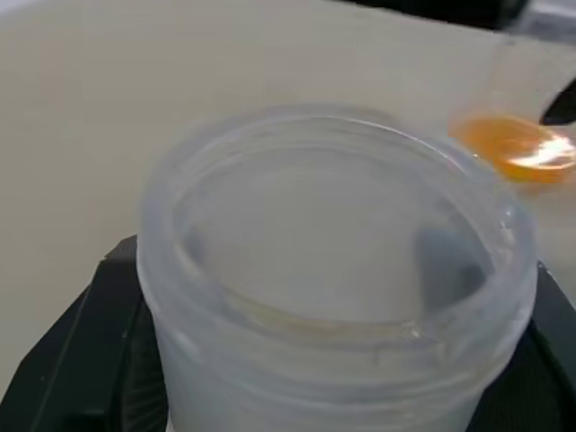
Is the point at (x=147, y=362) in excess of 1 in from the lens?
Yes
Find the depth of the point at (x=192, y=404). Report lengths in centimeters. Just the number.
6.8
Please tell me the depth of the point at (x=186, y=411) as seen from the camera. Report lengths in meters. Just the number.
0.071
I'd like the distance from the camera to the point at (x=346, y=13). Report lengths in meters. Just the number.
0.760
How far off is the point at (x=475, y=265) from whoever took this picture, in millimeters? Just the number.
73
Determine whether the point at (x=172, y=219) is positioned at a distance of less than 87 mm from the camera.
Yes
